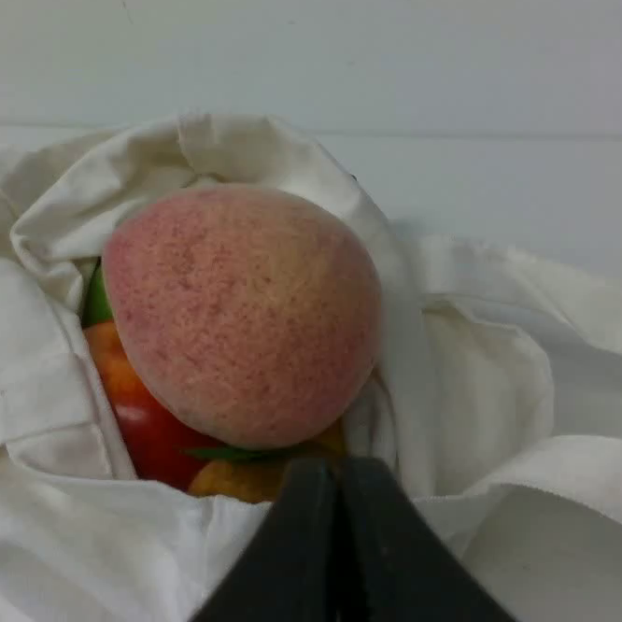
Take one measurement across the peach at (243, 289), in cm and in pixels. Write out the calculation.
Physical span ≈ 7.8 cm
Endpoints: (215, 186), (286, 446)
Span in the image = √((286 - 215)² + (446 - 186)²) = 270 px
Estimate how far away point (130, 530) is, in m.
0.25
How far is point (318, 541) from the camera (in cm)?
9.1
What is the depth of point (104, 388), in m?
0.27
